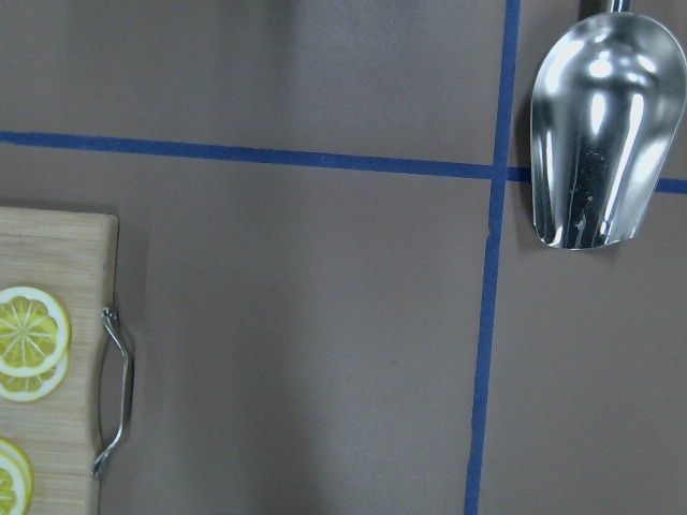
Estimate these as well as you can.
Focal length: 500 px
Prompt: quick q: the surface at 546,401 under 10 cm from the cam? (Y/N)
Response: N

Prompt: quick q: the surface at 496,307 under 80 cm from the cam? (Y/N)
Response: Y

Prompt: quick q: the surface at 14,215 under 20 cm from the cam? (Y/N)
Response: N

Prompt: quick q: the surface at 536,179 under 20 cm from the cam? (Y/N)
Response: N

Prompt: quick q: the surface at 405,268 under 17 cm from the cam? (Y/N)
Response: N

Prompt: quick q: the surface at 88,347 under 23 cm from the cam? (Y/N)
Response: N

